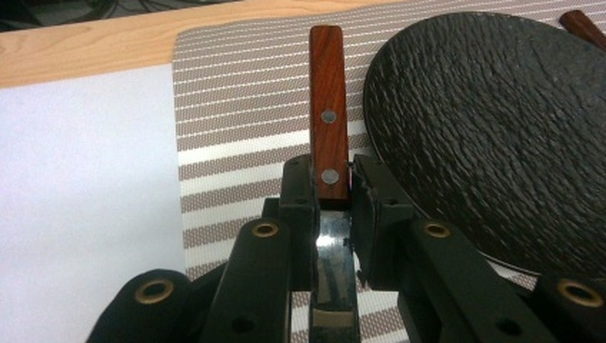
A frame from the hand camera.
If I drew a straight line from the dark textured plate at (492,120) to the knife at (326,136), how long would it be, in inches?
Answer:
7.0 inches.
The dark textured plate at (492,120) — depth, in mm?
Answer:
219 millimeters.
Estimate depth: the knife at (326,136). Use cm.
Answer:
9.8 centimeters.
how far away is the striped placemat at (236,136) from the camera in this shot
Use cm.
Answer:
21.8 centimeters.
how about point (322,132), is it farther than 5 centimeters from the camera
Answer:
Yes.
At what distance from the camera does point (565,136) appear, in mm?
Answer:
215 millimeters.
